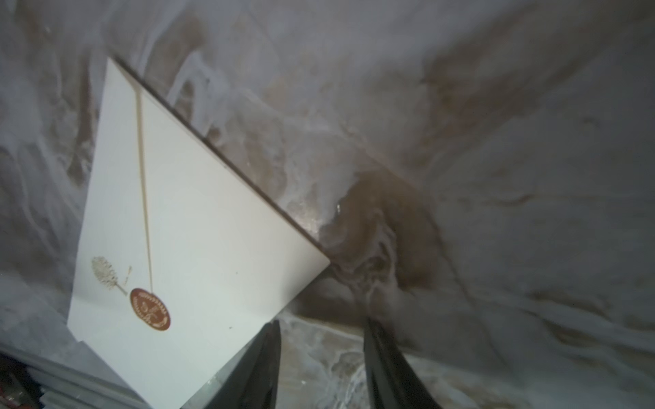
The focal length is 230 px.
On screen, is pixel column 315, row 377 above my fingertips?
no
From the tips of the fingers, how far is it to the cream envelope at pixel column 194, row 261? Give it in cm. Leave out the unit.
6.9
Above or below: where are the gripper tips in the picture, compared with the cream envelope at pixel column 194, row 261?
below
